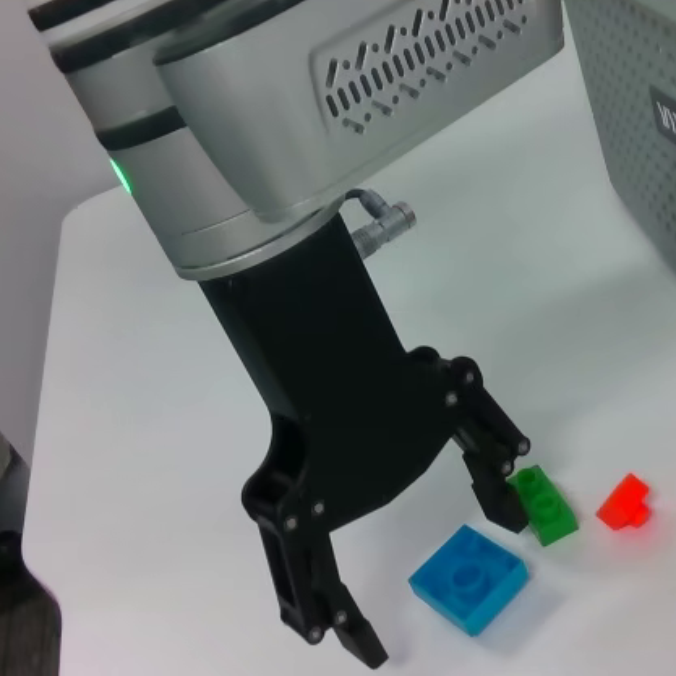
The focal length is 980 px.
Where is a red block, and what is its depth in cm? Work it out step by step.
Position in the image: (624, 506)
Edge pixels: (610, 528), (646, 486)
Span in the image = √((646 − 610)² + (528 − 486)²) = 55 px
True span ≈ 2.0 cm
Distance = focal length × true span ÷ span in the image = 980 × 2.0 ÷ 55 = 35.6 cm
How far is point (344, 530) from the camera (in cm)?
41.5
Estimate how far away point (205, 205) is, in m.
0.265
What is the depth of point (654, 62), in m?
0.375
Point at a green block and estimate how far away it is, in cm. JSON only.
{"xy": [553, 521], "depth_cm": 37.1}
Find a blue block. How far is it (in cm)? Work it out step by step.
Position in the image: (474, 577)
Edge pixels: (439, 612), (499, 546)
Span in the image = √((499 − 439)² + (612 − 546)²) = 89 px
True span ≈ 3.3 cm
Distance = focal length × true span ÷ span in the image = 980 × 3.3 ÷ 89 = 36.3 cm
